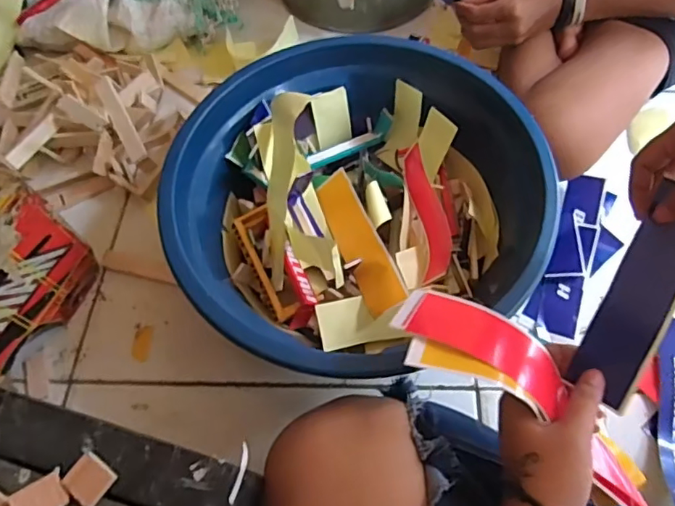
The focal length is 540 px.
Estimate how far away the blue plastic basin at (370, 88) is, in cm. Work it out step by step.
Edge pixels: (158, 207), (560, 207)
Actual size ≈ 41.3 cm
Size in pixels = 560 - 158 = 402 px
Depth = focal length × actual size / size in pixels = 540 × 41.3 / 402 = 55.5 cm
